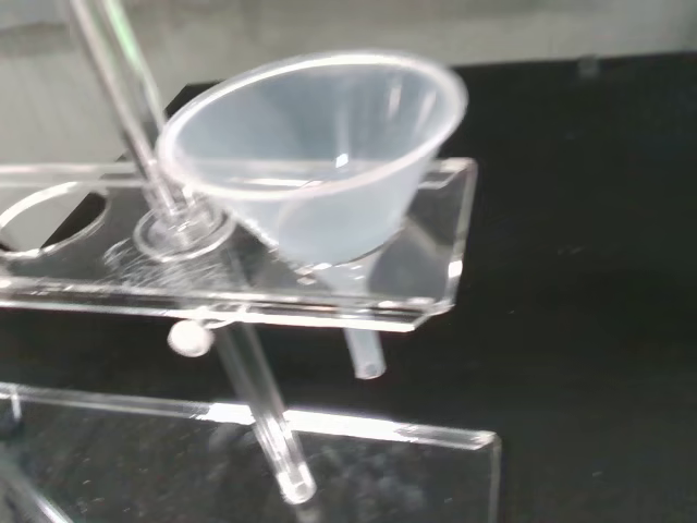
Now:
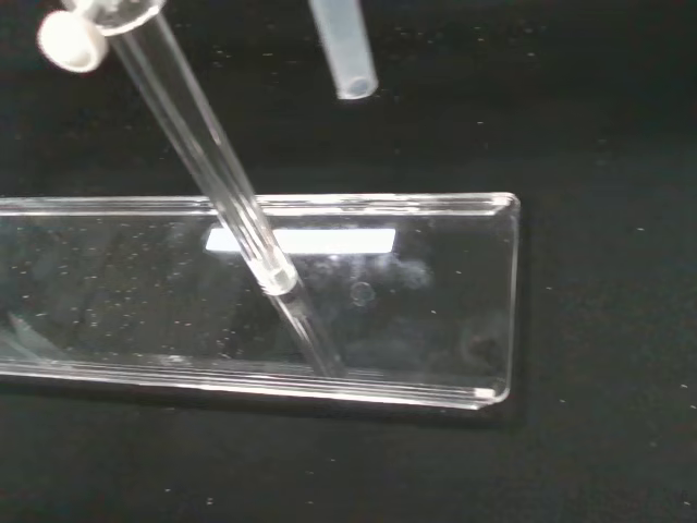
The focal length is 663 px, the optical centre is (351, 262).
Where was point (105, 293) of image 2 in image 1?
[152, 486]
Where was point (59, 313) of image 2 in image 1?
[111, 501]
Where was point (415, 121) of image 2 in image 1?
[420, 358]
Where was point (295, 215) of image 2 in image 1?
[318, 432]
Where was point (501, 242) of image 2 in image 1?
[484, 475]
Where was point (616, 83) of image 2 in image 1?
[583, 345]
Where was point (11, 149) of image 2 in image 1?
[86, 347]
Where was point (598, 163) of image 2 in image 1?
[565, 414]
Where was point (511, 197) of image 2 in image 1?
[494, 436]
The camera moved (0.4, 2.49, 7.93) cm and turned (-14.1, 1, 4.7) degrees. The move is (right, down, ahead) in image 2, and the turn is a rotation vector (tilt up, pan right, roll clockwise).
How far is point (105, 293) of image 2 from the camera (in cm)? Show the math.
Same point in image 1: (152, 486)
Lens distortion: small
Corrected for the turn = (152, 486) rotated by (14.1, -1, -4.7) degrees = (162, 331)
Shift in x = 162 - 105 = 57 px
Pixels from centre = 162 - 351 = -189 px
Depth = (focal length × move right - pixels from centre × move ahead) / shift = (663 × 0.4 - (-189) × 7.93) / 57 = (265.2 - (-1498.77)) / 57 = 1763.97 / 57 = 30.9 cm
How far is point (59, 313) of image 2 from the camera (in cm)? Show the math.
Same point in image 1: (111, 501)
Lens distortion: small
Corrected for the turn = (111, 501) rotated by (14.1, -1, -4.7) degrees = (125, 347)
Shift in x = 125 - 59 = 66 px
Pixels from centre = 125 - 351 = -226 px
Depth = (focal length × move right - pixels from centre × move ahead) / shift = (663 × 0.4 - (-226) × 7.93) / 66 = (265.2 - (-1792.18)) / 66 = 2057.38 / 66 = 31.2 cm
